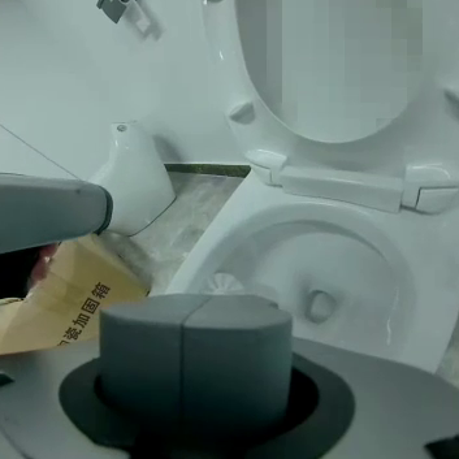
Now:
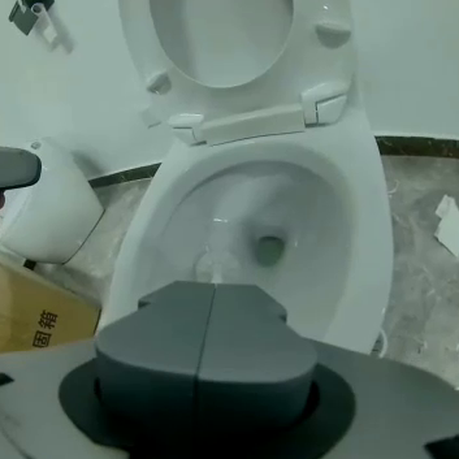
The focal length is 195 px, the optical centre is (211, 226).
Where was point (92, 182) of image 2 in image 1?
[169, 167]
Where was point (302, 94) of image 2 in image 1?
[408, 168]
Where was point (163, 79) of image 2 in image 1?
[246, 109]
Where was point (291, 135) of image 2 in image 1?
[379, 213]
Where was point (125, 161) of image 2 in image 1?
[204, 155]
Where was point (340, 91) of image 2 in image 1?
[454, 182]
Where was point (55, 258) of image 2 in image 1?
[122, 229]
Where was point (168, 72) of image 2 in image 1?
[252, 102]
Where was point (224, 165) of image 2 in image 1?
[295, 218]
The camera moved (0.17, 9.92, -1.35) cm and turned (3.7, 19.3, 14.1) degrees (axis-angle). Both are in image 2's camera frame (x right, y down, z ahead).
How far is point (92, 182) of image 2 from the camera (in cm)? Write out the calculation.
Same point in image 1: (169, 167)
Lens distortion: too large to triangulate
Estimated depth ≈ 139.1 cm
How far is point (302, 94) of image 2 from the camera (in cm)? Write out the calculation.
Same point in image 1: (408, 168)
Lens distortion: too large to triangulate
Estimated depth ≈ 25.0 cm
